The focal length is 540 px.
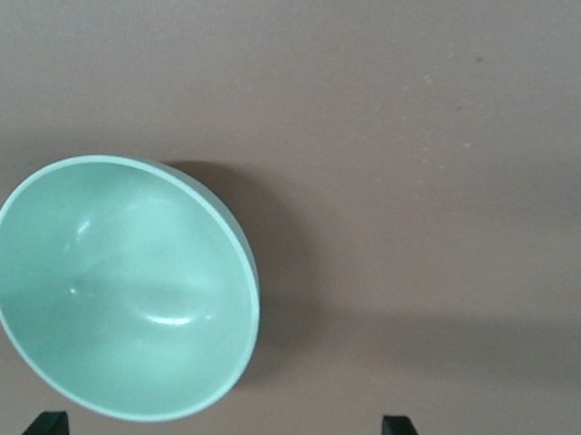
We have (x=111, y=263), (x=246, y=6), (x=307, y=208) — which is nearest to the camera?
(x=246, y=6)

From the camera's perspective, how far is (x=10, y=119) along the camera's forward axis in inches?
11.28

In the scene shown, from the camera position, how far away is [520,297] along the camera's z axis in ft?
0.89

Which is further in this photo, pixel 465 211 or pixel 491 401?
pixel 491 401

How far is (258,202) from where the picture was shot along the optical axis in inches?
10.94

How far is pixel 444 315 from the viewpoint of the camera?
0.918ft

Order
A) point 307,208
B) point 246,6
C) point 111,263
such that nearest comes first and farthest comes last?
1. point 246,6
2. point 307,208
3. point 111,263

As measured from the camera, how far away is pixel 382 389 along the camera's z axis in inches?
11.76

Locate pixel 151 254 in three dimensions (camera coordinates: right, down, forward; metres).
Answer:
(-0.077, 0.020, 0.294)

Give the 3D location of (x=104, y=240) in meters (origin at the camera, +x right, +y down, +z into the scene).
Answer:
(-0.103, 0.013, 0.293)

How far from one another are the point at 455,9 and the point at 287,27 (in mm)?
74

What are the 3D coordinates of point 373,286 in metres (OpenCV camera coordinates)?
(0.043, 0.036, 0.281)

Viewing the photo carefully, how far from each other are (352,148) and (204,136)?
75mm

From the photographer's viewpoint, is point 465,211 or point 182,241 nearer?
point 465,211

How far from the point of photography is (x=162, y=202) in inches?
11.10

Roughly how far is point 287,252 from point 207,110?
84mm

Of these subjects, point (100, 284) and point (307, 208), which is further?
point (100, 284)

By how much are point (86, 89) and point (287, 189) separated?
11.6 cm

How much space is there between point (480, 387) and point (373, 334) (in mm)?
63

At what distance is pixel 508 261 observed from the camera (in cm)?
26.6

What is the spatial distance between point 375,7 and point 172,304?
0.607ft

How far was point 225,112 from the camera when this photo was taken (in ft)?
0.88

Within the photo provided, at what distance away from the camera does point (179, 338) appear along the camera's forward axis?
0.29 metres
